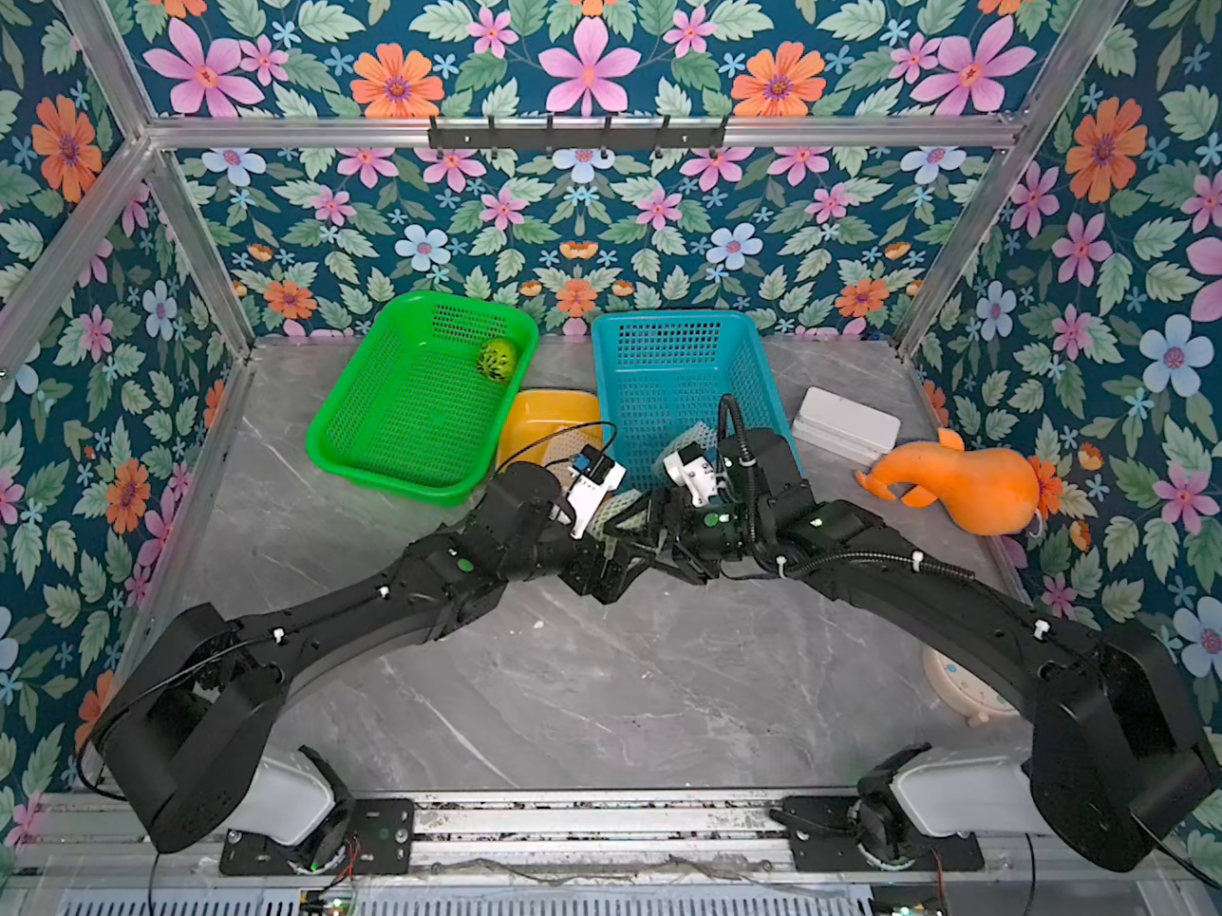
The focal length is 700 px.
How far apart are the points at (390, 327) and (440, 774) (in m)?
0.669
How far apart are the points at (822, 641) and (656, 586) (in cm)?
21.9
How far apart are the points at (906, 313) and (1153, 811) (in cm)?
93.9
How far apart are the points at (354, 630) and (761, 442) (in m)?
0.405
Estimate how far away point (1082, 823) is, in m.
0.444
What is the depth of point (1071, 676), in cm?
44.5
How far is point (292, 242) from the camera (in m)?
1.110
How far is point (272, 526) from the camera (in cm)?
100.2
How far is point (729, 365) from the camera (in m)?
1.147
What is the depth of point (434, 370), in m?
1.174
